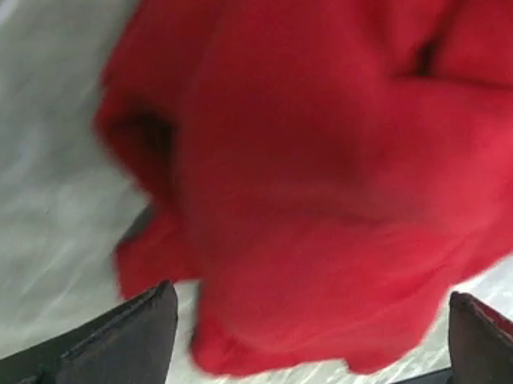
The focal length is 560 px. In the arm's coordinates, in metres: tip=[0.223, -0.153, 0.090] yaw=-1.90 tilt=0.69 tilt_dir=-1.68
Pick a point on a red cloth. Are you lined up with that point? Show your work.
Red cloth: pixel (353, 83)
Going straight down, the gripper lands at: (249, 238)
Gap right in the picture ≈ 0.023 m
Gap up in the picture ≈ 0.050 m
Picture right, in the arm's axes = (cos(yaw), sin(yaw)) = (cos(-1.90), sin(-1.90)) = (-0.323, -0.946)
Picture up, in the arm's axes = (-sin(yaw), cos(yaw)) = (0.946, -0.323)
Move = gap right · picture right + gap up · picture up = 0.023 · (-0.323, -0.946) + 0.050 · (0.946, -0.323) = (0.040, -0.038) m
New position = tip + move = (0.223, -0.153) + (0.040, -0.038) = (0.263, -0.191) m
Distance to move = √(0.040² + (-0.038)²) = 0.055 m
Lined up (within 0.02 m)? 0.055 ≥ 0.02, so no
